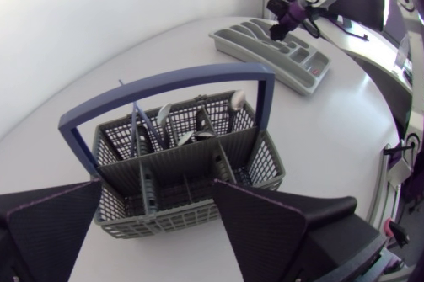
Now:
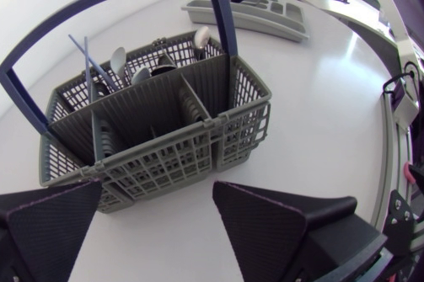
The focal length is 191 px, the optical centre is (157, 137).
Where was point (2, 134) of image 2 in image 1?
[23, 139]
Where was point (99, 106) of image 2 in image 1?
[147, 159]
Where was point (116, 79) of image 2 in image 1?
[157, 126]
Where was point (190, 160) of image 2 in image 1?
[215, 211]
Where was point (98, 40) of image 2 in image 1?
[125, 58]
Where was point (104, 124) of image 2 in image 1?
[147, 171]
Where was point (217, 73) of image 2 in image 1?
[245, 141]
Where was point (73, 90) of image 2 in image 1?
[116, 129]
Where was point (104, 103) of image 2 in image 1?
[151, 158]
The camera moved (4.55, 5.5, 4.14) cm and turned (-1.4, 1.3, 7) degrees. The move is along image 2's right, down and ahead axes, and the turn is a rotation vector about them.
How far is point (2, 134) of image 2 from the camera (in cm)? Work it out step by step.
Match in image 1: (23, 139)
Lens distortion: too large to triangulate
Depth ≈ 44.3 cm
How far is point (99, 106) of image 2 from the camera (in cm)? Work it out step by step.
Match in image 1: (147, 159)
Lens distortion: small
Corrected for the turn = (147, 159) rotated by (1.4, -1.3, -7) degrees = (145, 156)
Disparity in y = 156 - 106 = 50 px
Pixels from centre = 156 - 137 = 19 px
Depth = (focal length * move down - pixels from centre * move ahead) / disparity = (191 * 5.5 - 19 * 4.14) / 50 = (1050.5 - 78.66) / 50 = 971.84 / 50 = 19.4 cm
